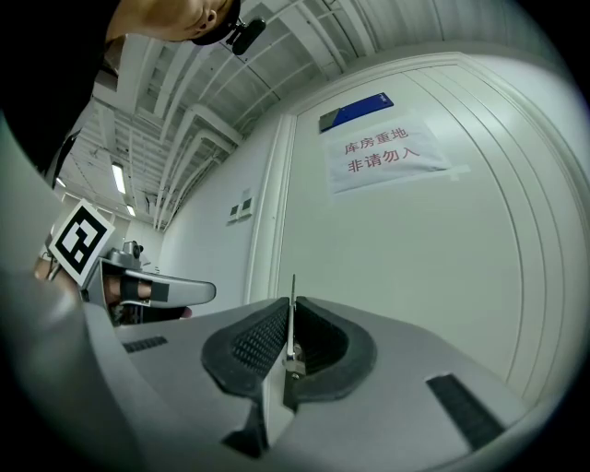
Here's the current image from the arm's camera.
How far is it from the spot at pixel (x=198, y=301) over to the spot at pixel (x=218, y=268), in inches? About 21.6 inches, straight-line.
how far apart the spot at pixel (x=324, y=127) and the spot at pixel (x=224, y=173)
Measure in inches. They're about 35.9 inches apart.
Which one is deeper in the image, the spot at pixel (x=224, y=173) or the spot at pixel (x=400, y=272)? The spot at pixel (x=224, y=173), by depth.
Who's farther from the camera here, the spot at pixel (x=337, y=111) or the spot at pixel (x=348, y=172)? The spot at pixel (x=337, y=111) is farther.
